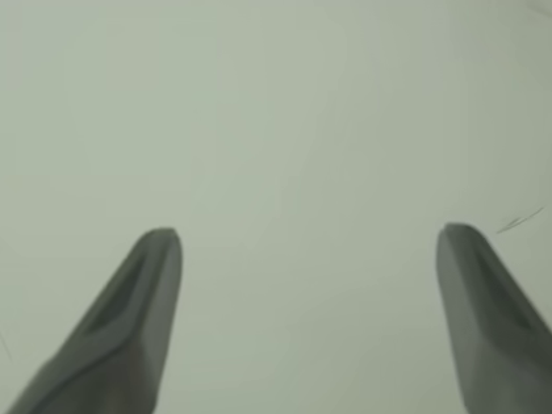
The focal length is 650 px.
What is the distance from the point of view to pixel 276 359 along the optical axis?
3.019 ft

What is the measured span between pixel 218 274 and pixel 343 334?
0.20 metres

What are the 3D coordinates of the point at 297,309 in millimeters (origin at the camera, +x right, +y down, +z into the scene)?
(32, 138, 882)

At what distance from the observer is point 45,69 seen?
2.351 feet

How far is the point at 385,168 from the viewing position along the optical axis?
2.609 ft

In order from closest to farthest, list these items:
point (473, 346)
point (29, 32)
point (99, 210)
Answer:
point (473, 346) < point (29, 32) < point (99, 210)

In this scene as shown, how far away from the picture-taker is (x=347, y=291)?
0.87 m

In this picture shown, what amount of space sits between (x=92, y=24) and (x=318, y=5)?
0.779ft

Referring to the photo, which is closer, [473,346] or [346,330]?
[473,346]

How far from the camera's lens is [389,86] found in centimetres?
74.9

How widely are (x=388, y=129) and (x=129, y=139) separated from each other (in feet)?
0.98

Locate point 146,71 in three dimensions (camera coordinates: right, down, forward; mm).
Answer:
(-139, -148, 728)

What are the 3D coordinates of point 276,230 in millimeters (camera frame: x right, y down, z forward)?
(3, 28, 827)

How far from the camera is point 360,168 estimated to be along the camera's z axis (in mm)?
794

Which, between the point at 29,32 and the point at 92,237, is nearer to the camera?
the point at 29,32

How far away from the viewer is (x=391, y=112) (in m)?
0.76

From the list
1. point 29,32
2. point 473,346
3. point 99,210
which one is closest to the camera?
point 473,346

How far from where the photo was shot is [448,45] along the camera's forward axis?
0.73 meters

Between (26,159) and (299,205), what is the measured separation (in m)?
0.33

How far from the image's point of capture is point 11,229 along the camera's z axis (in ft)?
2.62

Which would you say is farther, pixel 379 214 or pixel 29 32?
pixel 379 214

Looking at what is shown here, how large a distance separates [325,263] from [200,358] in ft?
0.76

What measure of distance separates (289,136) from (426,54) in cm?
17.5
